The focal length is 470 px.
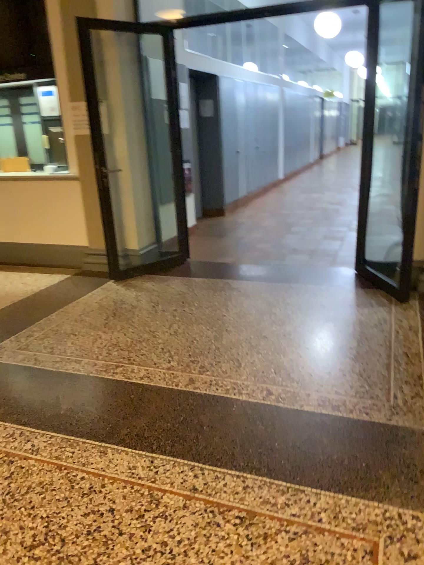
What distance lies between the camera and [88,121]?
15.4 ft

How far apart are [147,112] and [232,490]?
4.00 meters

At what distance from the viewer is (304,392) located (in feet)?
8.33

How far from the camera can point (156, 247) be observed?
495cm

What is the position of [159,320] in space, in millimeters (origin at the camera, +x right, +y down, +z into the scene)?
(-395, 332, 3564)

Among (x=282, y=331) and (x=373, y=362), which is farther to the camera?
(x=282, y=331)

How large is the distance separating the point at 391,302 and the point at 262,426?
76.4 inches

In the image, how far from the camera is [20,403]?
255cm

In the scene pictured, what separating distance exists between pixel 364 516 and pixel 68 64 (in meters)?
4.47

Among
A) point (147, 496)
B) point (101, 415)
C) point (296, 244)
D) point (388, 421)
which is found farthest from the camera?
point (296, 244)

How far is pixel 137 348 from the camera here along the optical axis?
123 inches

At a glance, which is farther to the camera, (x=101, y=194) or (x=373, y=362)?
(x=101, y=194)

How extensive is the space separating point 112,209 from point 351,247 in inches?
94.4

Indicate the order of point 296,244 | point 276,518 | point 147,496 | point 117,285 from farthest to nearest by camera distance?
point 296,244, point 117,285, point 147,496, point 276,518

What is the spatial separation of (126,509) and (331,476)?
0.82m

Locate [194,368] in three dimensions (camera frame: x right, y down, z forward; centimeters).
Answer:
(-10, 56, 285)

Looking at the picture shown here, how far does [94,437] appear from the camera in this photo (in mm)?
2219

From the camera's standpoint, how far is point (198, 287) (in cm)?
422

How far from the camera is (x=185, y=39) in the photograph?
15.6ft

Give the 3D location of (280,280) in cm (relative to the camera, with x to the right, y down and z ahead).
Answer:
(62, 4, 422)

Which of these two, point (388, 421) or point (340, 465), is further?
point (388, 421)

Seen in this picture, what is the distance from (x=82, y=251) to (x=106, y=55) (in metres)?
1.91

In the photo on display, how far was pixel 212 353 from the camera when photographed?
3.03 meters
